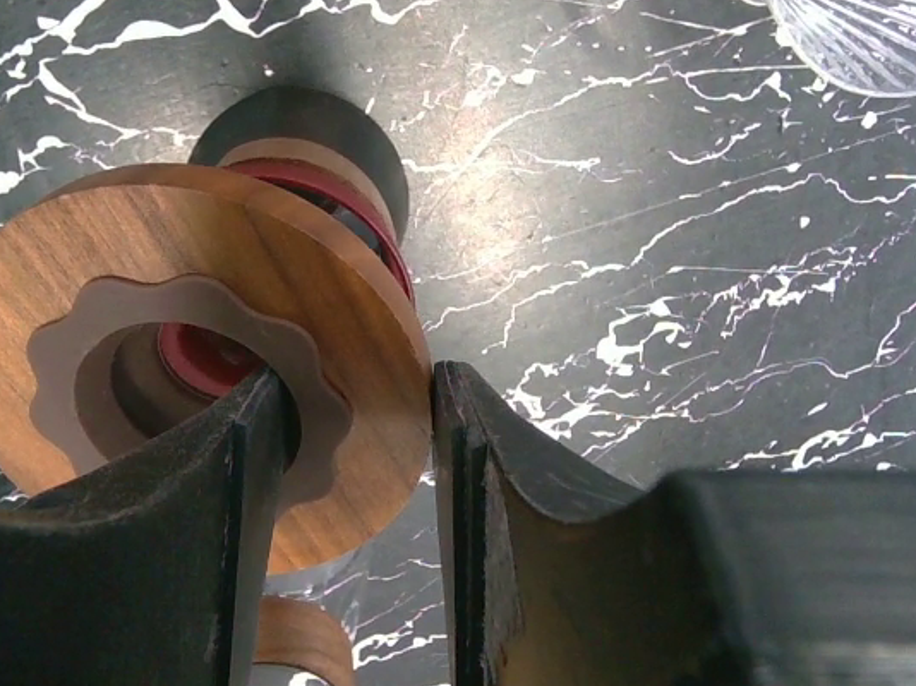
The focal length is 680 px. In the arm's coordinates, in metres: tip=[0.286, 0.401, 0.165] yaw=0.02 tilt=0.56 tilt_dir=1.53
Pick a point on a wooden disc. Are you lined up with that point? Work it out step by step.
Wooden disc: pixel (146, 222)
Spot straight below the gripper: (360, 372)
Error right in the image ≈ -0.037 m
Error up in the image ≈ 0.038 m
Image right, in the arm's axes = (cos(yaw), sin(yaw)) = (cos(0.02), sin(0.02)) = (1.000, 0.020)
Image up, in the arm's axes = (-sin(yaw), cos(yaw)) = (-0.020, 1.000)
Move = error right * image right + error up * image up = -0.037 * (1.000, 0.020) + 0.038 * (-0.020, 1.000) = (-0.038, 0.037) m
Goal = tip + move = (0.286, 0.401) + (-0.038, 0.037) = (0.248, 0.438) m
Length of the move = sqrt((-0.038)^2 + 0.037^2) = 0.053 m
Lined up (within 0.02 m)? 0.053 >= 0.02, so no
